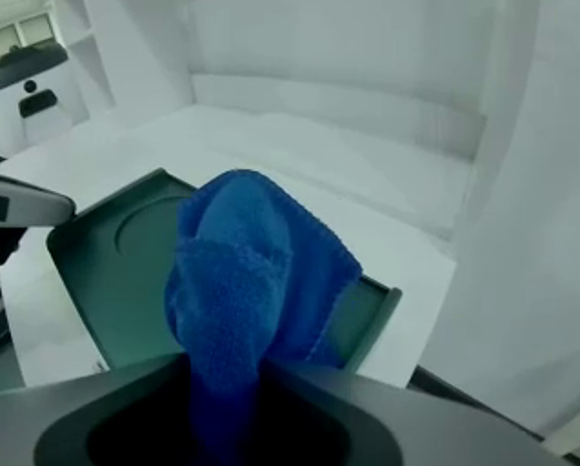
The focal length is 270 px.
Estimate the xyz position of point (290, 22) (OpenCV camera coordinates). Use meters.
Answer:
(0.017, -0.403, 0.454)

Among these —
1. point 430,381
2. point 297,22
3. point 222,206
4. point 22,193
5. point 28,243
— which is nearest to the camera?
point 222,206

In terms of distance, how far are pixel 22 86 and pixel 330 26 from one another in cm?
113.1

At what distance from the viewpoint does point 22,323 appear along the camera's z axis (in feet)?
0.622

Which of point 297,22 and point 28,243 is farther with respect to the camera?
point 297,22

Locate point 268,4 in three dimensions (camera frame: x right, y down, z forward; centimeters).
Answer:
(-2.2, -45.5, 45.1)

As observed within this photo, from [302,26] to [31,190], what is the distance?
1.700ft

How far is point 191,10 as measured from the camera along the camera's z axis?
0.547m

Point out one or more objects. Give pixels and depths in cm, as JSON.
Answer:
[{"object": "box", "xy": [106, 252], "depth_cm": 18.4}, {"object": "cloth", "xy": [244, 272], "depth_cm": 9.3}]

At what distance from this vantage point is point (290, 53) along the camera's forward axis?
49.4 cm

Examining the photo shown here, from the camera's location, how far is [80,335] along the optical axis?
0.191 metres

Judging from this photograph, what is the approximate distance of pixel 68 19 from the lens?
1.590 feet

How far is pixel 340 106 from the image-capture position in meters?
0.480

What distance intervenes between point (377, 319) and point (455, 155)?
378mm

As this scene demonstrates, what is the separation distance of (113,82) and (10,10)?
501.7cm

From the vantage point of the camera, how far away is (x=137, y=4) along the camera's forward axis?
45.1 centimetres

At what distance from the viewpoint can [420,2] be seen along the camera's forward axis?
12.88 inches

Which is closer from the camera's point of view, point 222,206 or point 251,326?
point 251,326
